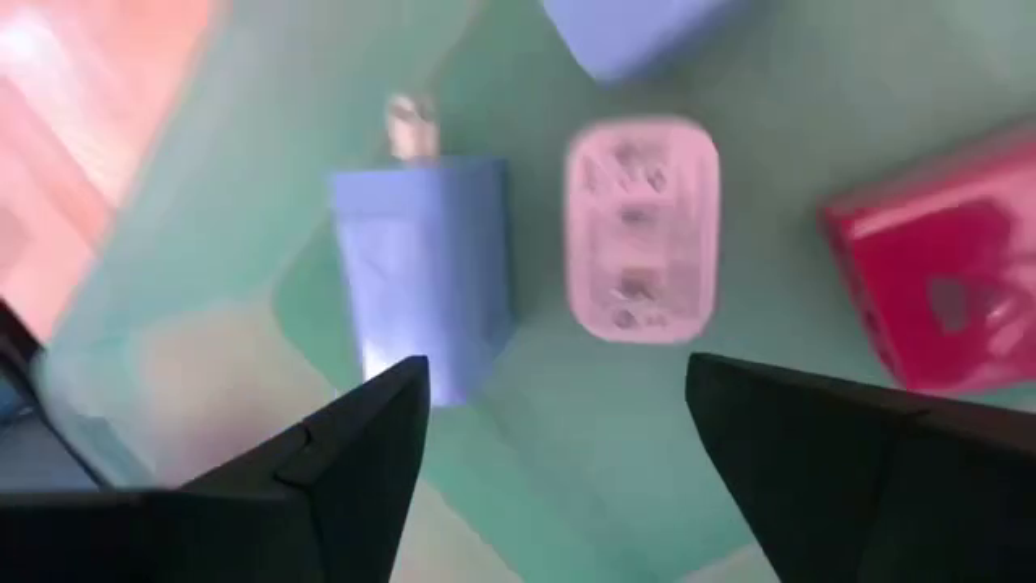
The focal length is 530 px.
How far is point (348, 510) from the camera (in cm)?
6.7
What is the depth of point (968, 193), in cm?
9.7
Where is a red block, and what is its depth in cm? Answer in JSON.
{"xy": [938, 284], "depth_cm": 10.2}
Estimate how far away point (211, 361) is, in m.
0.210
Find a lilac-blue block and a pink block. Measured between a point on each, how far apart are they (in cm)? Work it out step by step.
Lilac-blue block: at (424, 284), depth ≈ 11.6 cm
Pink block: at (641, 251), depth ≈ 9.8 cm
Difference in the image plane ≈ 4.4 cm
Depth difference = 11.6 − 9.8 = 1.8 cm
Distance = √(difference in the image plane² + depth difference²) = √(4.4² + 1.8²) = 4.8 cm
